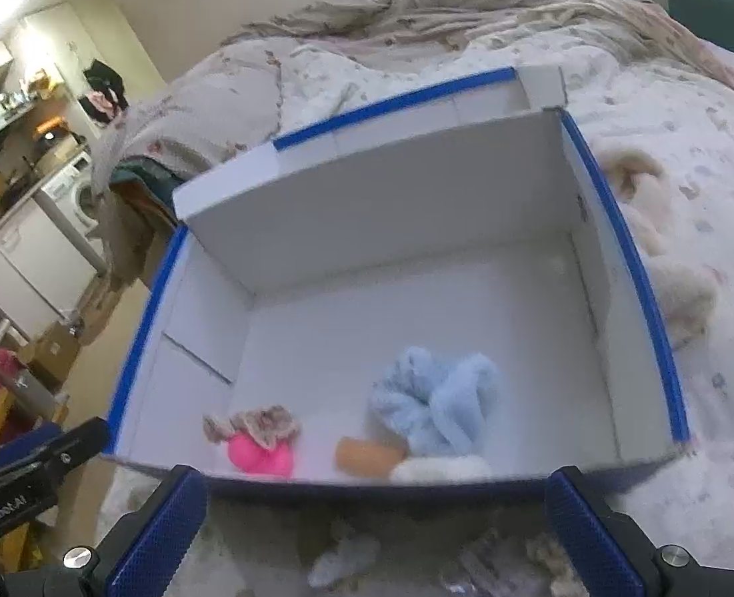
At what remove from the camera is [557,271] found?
30.1 centimetres

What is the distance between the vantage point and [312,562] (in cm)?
23.9

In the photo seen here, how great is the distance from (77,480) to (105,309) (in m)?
1.164

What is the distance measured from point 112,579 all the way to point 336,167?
290 millimetres

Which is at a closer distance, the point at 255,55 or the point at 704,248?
the point at 704,248

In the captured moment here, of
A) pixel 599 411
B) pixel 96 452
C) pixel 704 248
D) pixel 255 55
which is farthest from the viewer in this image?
pixel 255 55

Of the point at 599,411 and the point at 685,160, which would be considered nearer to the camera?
the point at 599,411

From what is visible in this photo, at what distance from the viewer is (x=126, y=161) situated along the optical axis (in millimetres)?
551

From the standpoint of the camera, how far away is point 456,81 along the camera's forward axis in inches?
17.73

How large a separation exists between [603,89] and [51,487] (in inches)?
36.57

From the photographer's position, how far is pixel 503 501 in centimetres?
20.9

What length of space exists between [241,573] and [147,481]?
0.154 meters

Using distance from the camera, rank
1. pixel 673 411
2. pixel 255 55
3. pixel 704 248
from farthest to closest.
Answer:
pixel 255 55 → pixel 704 248 → pixel 673 411

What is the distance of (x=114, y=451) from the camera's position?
23.2cm

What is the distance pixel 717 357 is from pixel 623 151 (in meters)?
0.229

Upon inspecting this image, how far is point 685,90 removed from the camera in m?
0.542

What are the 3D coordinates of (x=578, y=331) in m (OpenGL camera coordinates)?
(0.151, -0.020, -0.266)

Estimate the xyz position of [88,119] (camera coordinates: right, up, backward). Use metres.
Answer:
(-2.091, 1.441, -2.372)

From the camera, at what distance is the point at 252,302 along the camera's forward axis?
42.9 cm

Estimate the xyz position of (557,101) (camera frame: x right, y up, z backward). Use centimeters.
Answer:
(13.1, 14.4, -24.3)

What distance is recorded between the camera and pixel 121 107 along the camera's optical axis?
2.617 m

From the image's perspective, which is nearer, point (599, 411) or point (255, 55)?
point (599, 411)

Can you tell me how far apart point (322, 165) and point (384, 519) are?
10.13 inches
